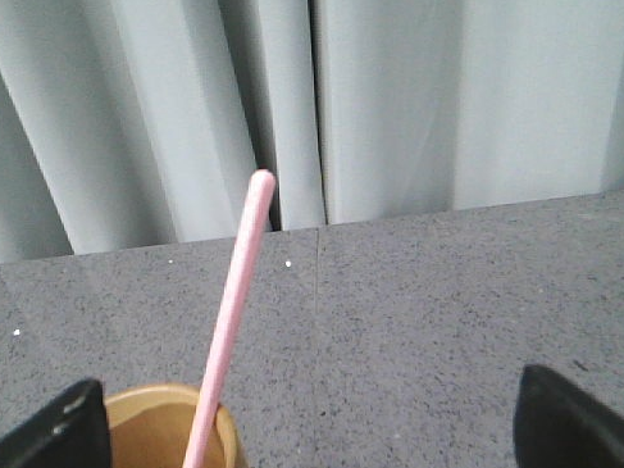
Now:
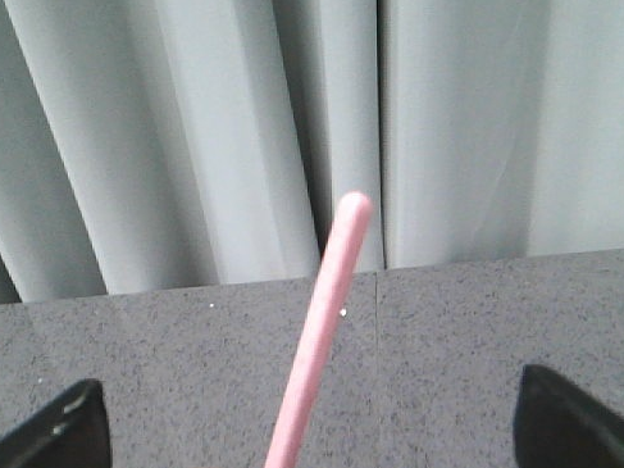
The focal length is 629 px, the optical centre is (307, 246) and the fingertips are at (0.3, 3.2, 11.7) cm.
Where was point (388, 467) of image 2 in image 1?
[322, 389]
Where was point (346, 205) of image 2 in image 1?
[255, 180]
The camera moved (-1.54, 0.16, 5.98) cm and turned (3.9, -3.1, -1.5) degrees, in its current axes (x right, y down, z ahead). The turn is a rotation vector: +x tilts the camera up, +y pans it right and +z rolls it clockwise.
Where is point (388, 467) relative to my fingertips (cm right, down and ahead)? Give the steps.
In image 1: (322, 389)
Lens distortion: small
With the camera's turn undone = (322, 389) rotated by (-3.9, 3.1, 1.5) degrees = (352, 436)
Disparity in x = 352 - 388 = -36 px
Pixels from centre = 352 - 307 = 45 px
Depth = (focal length · move right - pixels from centre · move ahead) / disparity = (629 · (-1.54) - 45 · 5.98) / (-36) = (-968.66 - 269.1) / (-36) = -1237.76 / (-36) = 34.4 cm
Right of the camera = (x - centre x) · depth / focal length = (388 - 307) · 34.4 / 629 = 4.4 cm
Down from the camera = (y - centre y) · depth / focal length = (467 - 246) · 34.4 / 629 = 12.1 cm
From the fingertips = (right, down, depth) - fingertips = (4.4, 12.1, 34.4) - (0.3, 3.2, 11.7) = (4.1, 8.9, 22.7) cm
Between the fingers? no
